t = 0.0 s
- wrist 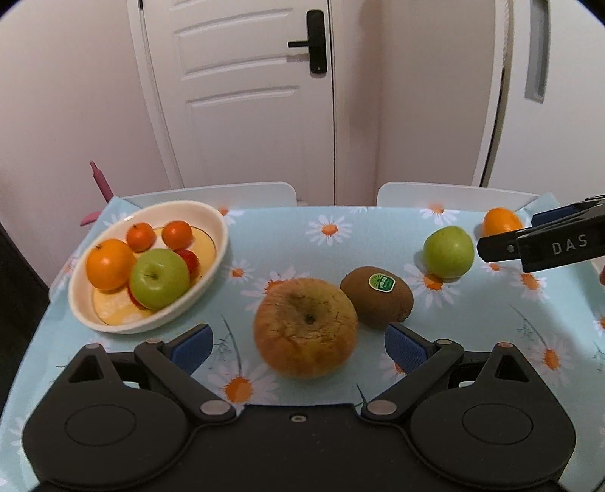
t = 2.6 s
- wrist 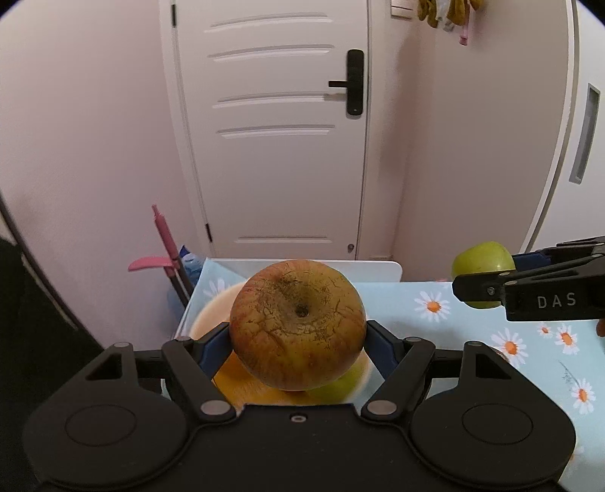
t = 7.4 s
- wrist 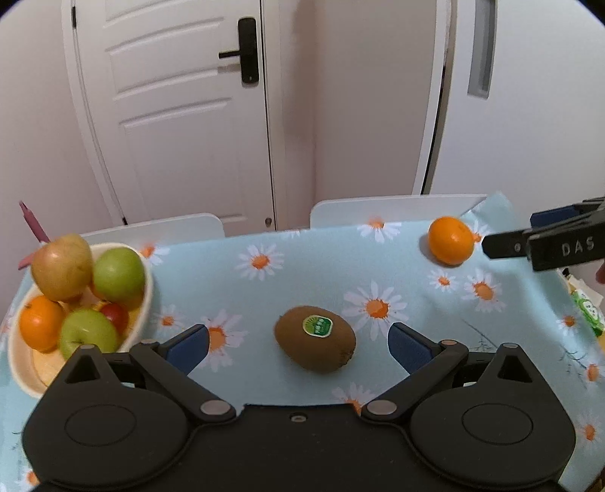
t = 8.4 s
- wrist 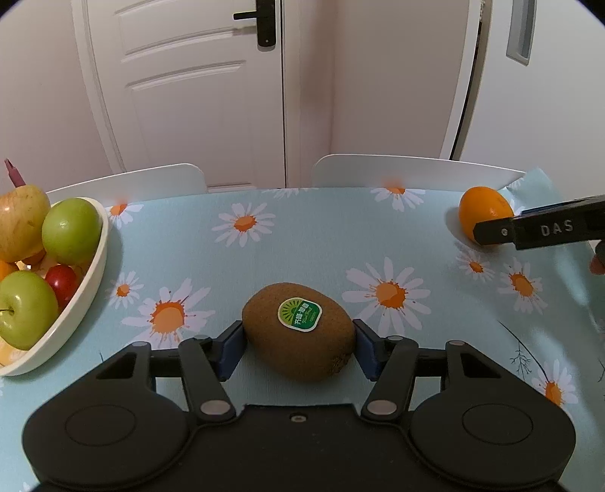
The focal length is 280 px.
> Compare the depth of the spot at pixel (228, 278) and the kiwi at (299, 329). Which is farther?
the spot at pixel (228, 278)
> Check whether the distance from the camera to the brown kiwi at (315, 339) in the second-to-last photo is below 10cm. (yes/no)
no
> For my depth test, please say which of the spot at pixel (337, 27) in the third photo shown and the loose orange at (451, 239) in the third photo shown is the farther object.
the spot at pixel (337, 27) in the third photo shown
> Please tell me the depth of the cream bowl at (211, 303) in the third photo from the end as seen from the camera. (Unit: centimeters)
32.7cm
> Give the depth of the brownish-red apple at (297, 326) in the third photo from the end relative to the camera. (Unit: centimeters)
12.1cm
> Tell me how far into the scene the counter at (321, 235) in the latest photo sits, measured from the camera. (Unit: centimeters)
22.7cm
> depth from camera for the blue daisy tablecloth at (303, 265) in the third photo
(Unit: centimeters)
30.0cm
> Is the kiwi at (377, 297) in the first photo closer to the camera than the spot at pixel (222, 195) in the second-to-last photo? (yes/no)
yes
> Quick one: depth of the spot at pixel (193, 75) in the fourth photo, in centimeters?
83.9cm
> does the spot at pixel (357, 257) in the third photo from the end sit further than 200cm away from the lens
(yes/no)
no
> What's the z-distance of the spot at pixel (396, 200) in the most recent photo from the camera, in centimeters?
25.8cm
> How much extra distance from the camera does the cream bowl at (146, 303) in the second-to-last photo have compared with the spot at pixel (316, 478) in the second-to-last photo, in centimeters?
17.8cm
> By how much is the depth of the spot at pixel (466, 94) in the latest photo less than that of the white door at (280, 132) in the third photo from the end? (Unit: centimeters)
82.1cm
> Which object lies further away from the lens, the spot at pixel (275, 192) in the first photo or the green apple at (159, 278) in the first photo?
the spot at pixel (275, 192) in the first photo
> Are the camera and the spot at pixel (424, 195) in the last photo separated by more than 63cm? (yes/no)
no
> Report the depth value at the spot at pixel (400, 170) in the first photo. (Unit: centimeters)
83.7cm
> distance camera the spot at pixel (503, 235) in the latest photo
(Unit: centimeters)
16.1cm
